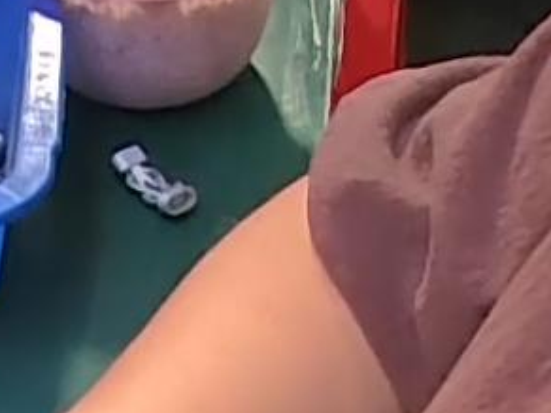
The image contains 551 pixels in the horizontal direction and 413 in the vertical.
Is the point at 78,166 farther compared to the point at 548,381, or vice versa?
the point at 78,166

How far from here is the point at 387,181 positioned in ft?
1.037

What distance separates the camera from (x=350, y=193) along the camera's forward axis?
0.315 m

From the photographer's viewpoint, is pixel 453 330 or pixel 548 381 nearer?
pixel 548 381

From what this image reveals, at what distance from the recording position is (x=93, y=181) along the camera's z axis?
463mm

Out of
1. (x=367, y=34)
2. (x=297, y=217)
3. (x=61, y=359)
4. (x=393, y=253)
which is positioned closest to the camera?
(x=393, y=253)

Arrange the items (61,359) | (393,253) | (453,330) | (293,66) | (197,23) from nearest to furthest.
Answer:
(453,330) < (393,253) < (61,359) < (197,23) < (293,66)

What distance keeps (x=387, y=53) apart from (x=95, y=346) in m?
0.932

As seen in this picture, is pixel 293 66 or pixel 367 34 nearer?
pixel 293 66

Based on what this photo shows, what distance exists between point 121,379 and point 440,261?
0.304ft

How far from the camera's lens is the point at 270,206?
1.177ft

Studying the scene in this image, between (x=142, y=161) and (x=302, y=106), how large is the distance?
3.86 inches

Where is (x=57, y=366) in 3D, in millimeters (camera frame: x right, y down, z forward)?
(-80, 59, 396)

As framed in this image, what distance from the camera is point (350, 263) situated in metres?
0.314

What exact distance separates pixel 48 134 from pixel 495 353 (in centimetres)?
18.7

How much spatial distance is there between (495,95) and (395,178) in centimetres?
4.0

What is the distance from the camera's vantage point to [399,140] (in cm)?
33.4

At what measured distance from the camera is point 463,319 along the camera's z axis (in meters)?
0.275

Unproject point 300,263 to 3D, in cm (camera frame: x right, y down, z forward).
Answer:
(0.8, 1.7, 33.3)

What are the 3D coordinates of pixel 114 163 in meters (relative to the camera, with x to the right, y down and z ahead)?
(-0.070, -0.019, 0.466)

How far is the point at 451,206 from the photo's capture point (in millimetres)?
282

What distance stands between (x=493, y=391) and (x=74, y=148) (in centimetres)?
27.7

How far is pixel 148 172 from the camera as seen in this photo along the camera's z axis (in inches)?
18.18
